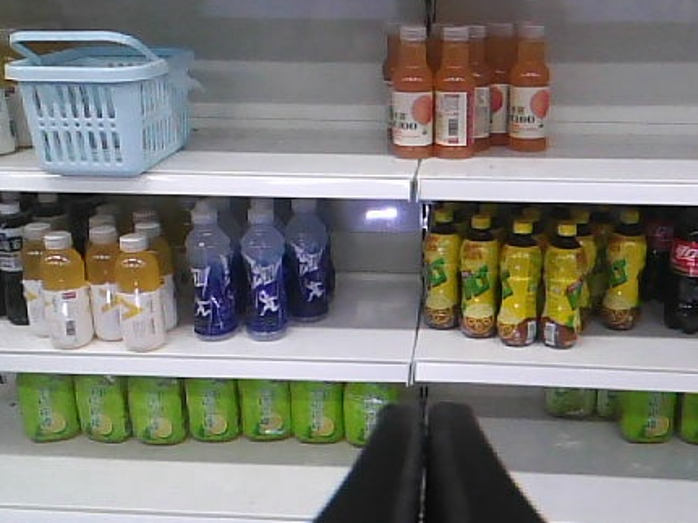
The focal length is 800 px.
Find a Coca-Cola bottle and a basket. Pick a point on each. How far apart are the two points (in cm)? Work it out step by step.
Coca-Cola bottle: at (695, 256), depth ≈ 130.6 cm
Basket: at (106, 106), depth ≈ 99.5 cm
Offset in the image plane ≈ 85.4 cm
Depth offset = 130.6 - 99.5 = 31.1 cm
Straight-line distance = √(offset in the image plane² + depth offset²) = √(85.4² + 31.1²) = 90.9 cm
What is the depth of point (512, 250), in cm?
110.2
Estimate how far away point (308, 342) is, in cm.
116.7
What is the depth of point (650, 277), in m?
1.437
